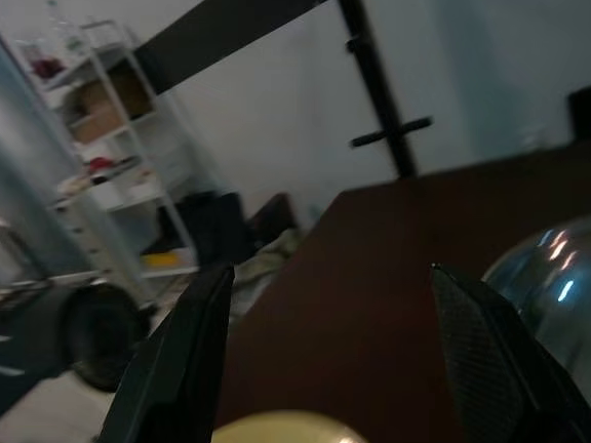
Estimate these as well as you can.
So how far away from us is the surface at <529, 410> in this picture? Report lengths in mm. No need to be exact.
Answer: 67 millimeters
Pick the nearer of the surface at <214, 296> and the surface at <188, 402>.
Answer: The surface at <188, 402>
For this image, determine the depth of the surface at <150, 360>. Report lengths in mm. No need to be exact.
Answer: 73 millimeters
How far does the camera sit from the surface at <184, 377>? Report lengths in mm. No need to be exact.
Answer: 67 millimeters
